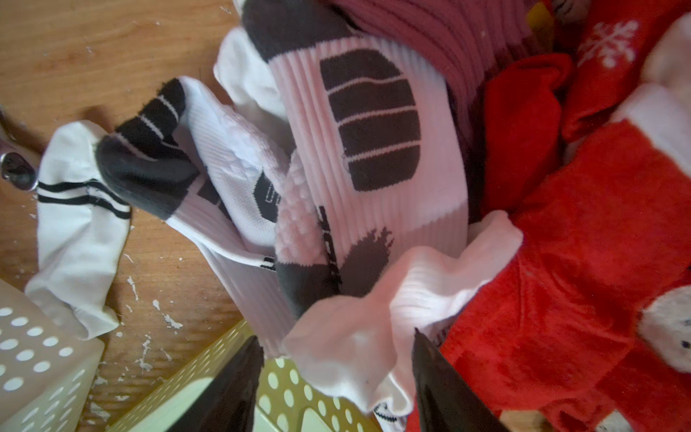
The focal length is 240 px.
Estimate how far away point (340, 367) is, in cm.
8.8
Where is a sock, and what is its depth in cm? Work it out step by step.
Position in the image: (85, 215)
Edges: (68, 330), (92, 123)
Span in pixels = √((92 − 68)² + (330 − 123)²) = 208 px
Real span ≈ 16.8 cm
Distance from the camera = focal length × real span ÷ span in pixels = 240 × 16.8 ÷ 208 = 19.4 cm
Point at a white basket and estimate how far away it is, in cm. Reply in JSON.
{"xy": [61, 359], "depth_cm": 19.5}
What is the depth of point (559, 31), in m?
0.14
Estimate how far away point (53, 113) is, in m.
0.19
